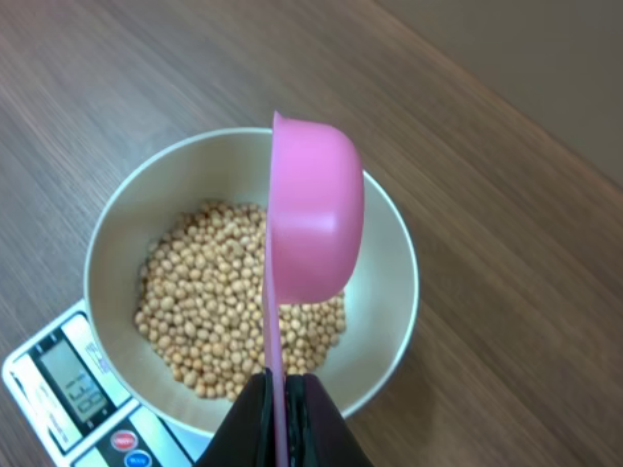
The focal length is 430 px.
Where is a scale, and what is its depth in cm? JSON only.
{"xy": [106, 438], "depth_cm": 25.0}
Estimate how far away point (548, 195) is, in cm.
38.1
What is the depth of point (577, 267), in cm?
35.1
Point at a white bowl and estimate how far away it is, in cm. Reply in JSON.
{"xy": [214, 166], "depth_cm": 26.2}
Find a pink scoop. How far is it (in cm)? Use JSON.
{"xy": [314, 213], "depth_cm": 11.7}
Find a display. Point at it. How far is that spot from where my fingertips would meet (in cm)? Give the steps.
Where the fingertips would meet: pixel (284, 395), depth ≈ 9.5 cm
Display: pixel (73, 379), depth ≈ 26.3 cm
Forward = object depth − fingertip depth = 26.3 − 9.5 = 16.8 cm
Right of the fingertips ≈ -13.0 cm
Down from the fingertips ≈ 5.2 cm
Straight-line distance = √(forward² + right² + down²) = √(16.8² + (-13.0)² + 5.2²) = 21.9 cm
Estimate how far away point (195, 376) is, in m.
0.24
